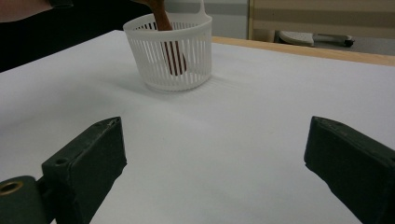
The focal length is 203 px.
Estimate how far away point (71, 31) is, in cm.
78.1
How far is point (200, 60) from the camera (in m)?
0.30
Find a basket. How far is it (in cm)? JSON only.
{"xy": [173, 55], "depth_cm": 27.9}
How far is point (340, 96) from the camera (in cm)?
26.5
